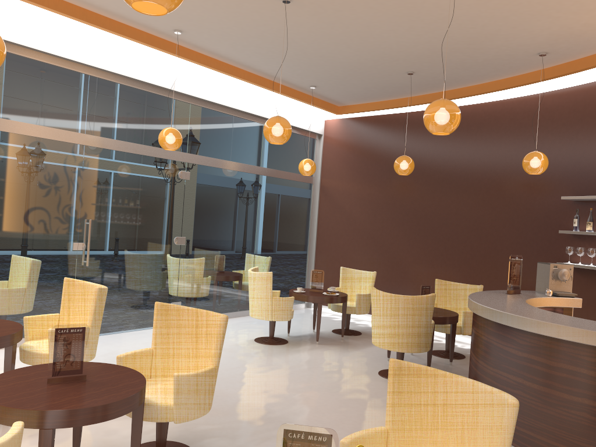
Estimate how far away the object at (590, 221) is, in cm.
653.4
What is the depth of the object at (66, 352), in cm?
299.2
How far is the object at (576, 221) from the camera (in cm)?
669.5
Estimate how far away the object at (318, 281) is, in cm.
774.6
